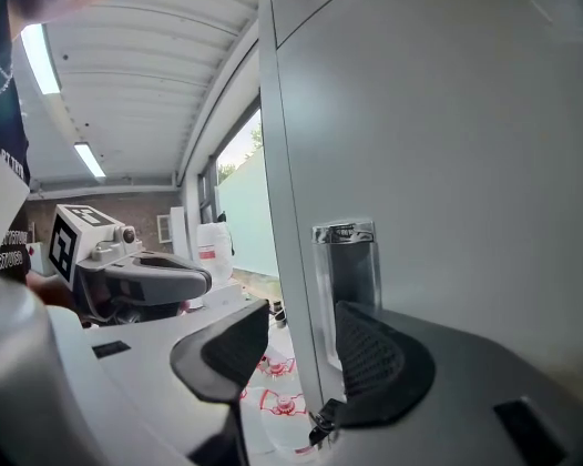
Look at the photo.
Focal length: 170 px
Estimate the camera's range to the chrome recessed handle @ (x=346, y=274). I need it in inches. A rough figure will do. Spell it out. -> four inches
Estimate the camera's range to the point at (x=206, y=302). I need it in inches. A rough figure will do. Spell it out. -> forty-seven inches
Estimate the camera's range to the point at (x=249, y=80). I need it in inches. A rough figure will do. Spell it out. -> forty-six inches
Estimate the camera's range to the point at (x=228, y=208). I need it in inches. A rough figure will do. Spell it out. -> ninety inches
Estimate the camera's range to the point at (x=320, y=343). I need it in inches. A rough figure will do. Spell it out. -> four inches
